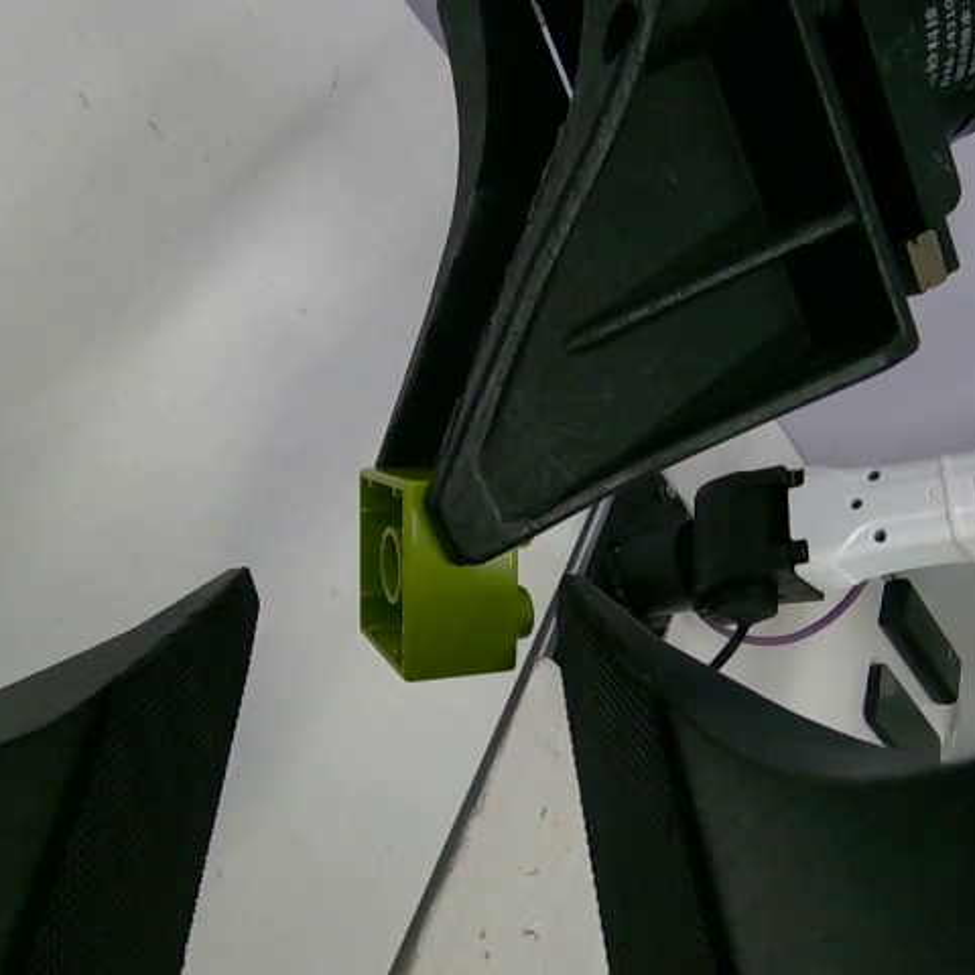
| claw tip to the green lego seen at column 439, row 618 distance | 0.029 m |
